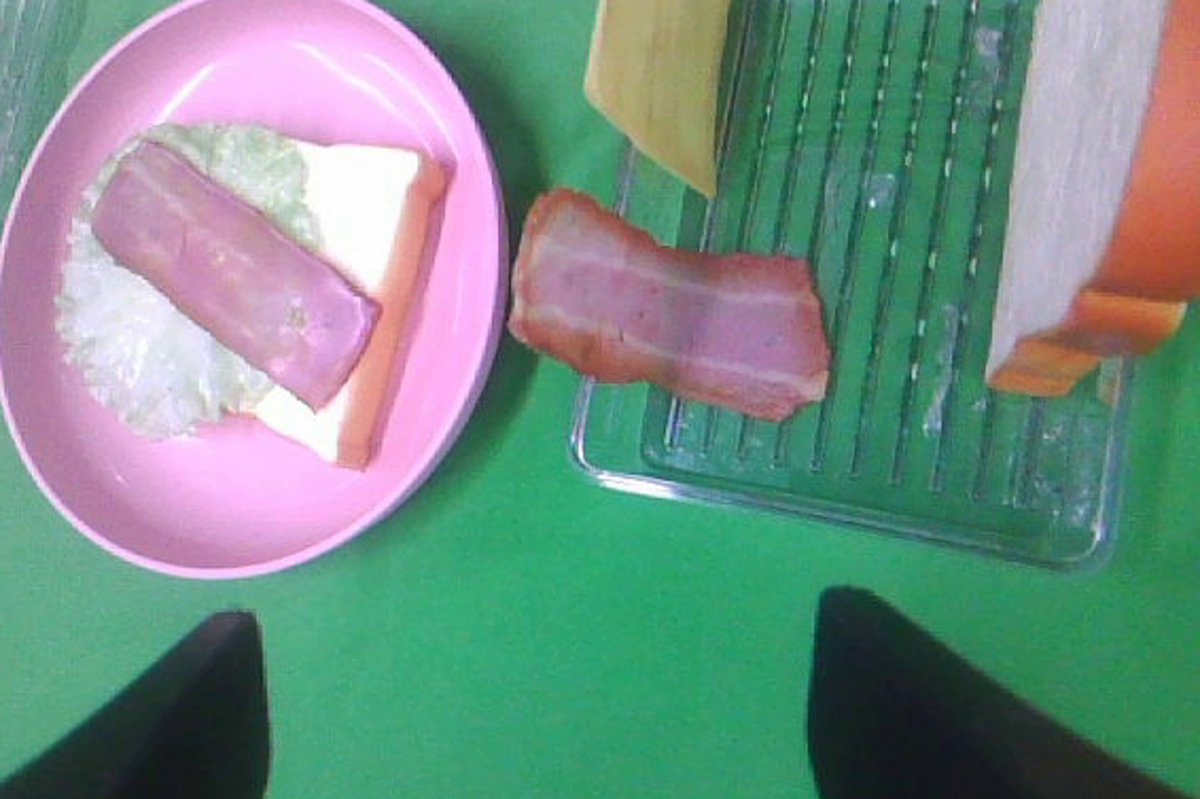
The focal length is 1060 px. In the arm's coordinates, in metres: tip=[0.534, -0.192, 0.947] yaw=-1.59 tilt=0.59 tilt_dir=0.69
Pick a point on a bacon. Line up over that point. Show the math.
Bacon: pixel (613, 302)
Going straight down, the gripper lands at: (787, 555)
Gap right in the image ≈ -0.040 m
Gap up in the image ≈ 0.072 m
Image right, in the arm's axes = (cos(yaw), sin(yaw)) = (cos(-1.59), sin(-1.59)) = (-0.019, -1.000)
Image up, in the arm's axes = (-sin(yaw), cos(yaw)) = (1.000, -0.019)
Move = gap right · image right + gap up · image up = -0.040 · (-0.019, -1.000) + 0.072 · (1.000, -0.019) = (0.073, 0.039) m
New position = tip + move = (0.534, -0.192) + (0.073, 0.039) = (0.607, -0.153) m
Length of the move = √(0.073² + 0.039²) = 0.083 m
Lined up before moving (within 0.02 m)? 0.083 ≥ 0.02, so no
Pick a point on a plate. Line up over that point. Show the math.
Plate: pixel (302, 58)
Going straight down, the gripper lands at: (787, 555)
Gap right in the image ≈ -0.177 m
Gap up in the image ≈ 0.180 m
Image right, in the arm's axes = (cos(yaw), sin(yaw)) = (cos(-1.59), sin(-1.59)) = (-0.019, -1.000)
Image up, in the arm's axes = (-sin(yaw), cos(yaw)) = (1.000, -0.019)
Move = gap right · image right + gap up · image up = -0.177 · (-0.019, -1.000) + 0.180 · (1.000, -0.019) = (0.183, 0.174) m
New position = tip + move = (0.534, -0.192) + (0.183, 0.174) = (0.717, -0.018) m
Length of the move = √(0.183² + 0.174²) = 0.253 m
Lined up before moving (within 0.02 m)? 0.253 ≥ 0.02, so no
